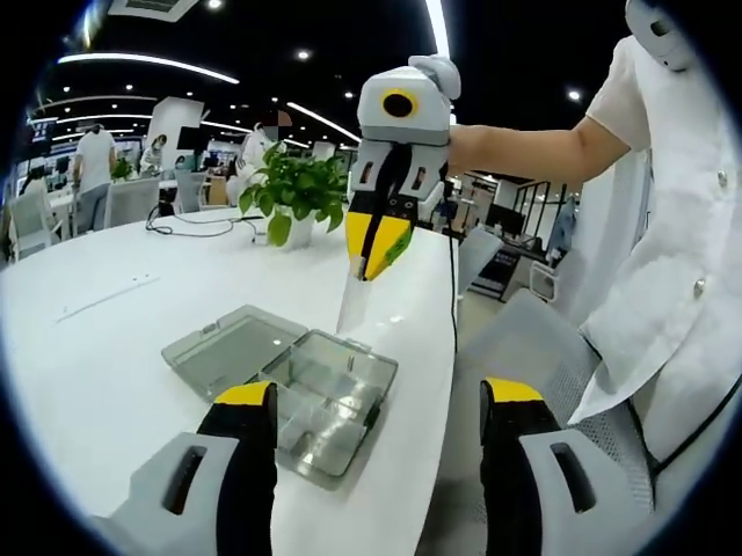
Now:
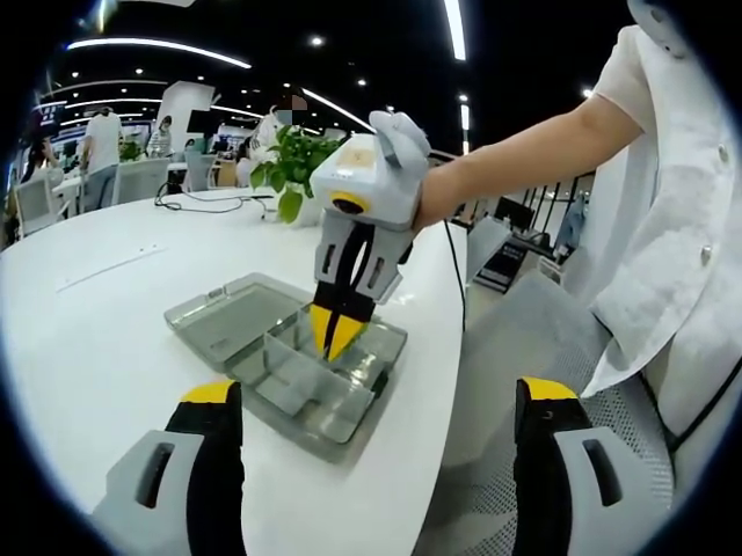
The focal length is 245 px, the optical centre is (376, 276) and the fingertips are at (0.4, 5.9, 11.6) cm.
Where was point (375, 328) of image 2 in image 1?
[366, 359]
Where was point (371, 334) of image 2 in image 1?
[362, 364]
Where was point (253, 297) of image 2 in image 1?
[246, 330]
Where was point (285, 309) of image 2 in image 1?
[278, 344]
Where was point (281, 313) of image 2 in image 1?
[274, 348]
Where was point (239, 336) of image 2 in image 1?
[235, 373]
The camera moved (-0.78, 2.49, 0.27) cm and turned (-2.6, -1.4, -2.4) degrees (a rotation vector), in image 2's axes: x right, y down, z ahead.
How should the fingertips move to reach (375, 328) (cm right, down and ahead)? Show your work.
Same point in image 1: (366, 359)
Lens distortion: too large to triangulate
Depth ≈ 27.6 cm
Right of the camera = (x - centre x) · depth / focal length = (375 - 376) · 27.6 / 245 = -0.1 cm
Down from the camera = (y - centre y) · depth / focal length = (328 - 276) · 27.6 / 245 = 5.9 cm
Offset = (right, down, depth) - fingertips = (-0.1, 5.9, 27.6) - (0.4, 5.9, 11.6) = (-0.5, 0.0, 16.0) cm
Between the fingers? no
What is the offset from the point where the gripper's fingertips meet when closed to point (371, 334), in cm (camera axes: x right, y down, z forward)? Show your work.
Same point in image 1: (362, 364)
Lens distortion: too large to triangulate
Depth ≈ 27.9 cm
Right of the camera = (x - centre x) · depth / focal length = (371 - 376) · 27.9 / 245 = -0.6 cm
Down from the camera = (y - centre y) · depth / focal length = (334 - 276) · 27.9 / 245 = 6.6 cm
Offset = (right, down, depth) - fingertips = (-0.6, 6.6, 27.9) - (0.4, 5.9, 11.6) = (-1.0, 0.7, 16.3) cm
Between the fingers? no
